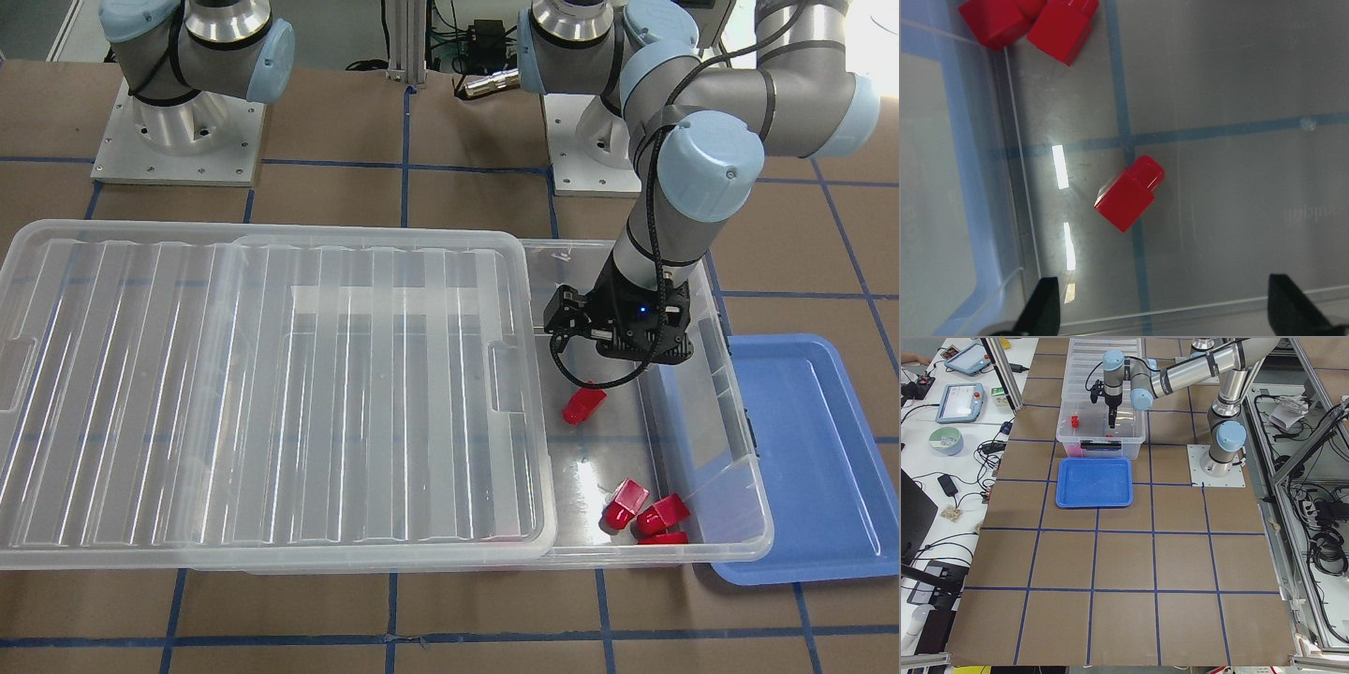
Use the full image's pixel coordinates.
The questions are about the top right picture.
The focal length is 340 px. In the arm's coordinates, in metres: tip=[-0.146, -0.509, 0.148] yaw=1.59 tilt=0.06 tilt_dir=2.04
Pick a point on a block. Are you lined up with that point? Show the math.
Block: at (1129, 195)
Going straight down, the gripper lands at: (1142, 211)
Error right in the image ≈ -0.012 m
Error up in the image ≈ 0.022 m
Image right, in the arm's axes = (cos(yaw), sin(yaw)) = (cos(1.59), sin(1.59)) = (-0.019, 1.000)
Image up, in the arm's axes = (-sin(yaw), cos(yaw)) = (-1.000, -0.019)
Move = error right · image right + error up · image up = -0.012 · (-0.019, 1.000) + 0.022 · (-1.000, -0.019) = (-0.022, -0.012) m
Goal = tip + move = (-0.146, -0.509) + (-0.022, -0.012) = (-0.168, -0.521) m
Distance to move = √((-0.022)² + (-0.012)²) = 0.025 m
Lined up (within 0.02 m)? 0.025 ≥ 0.02, so no
